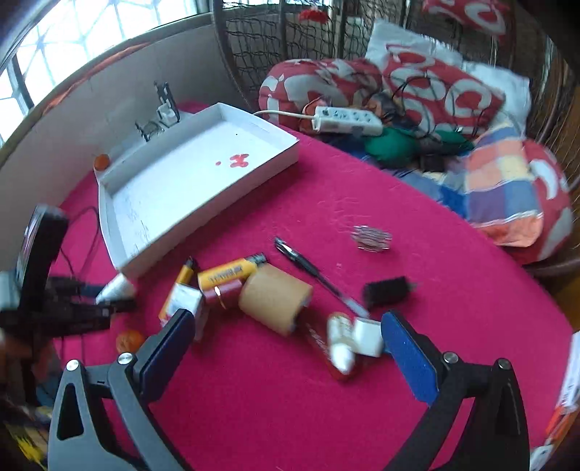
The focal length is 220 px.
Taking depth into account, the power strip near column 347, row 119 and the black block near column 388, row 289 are 0.318m apart.
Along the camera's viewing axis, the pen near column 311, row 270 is 0.232m out.
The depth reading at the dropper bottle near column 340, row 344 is 0.171m.
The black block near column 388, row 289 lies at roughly 0.193m from the camera.
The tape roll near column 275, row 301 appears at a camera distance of 0.179m.
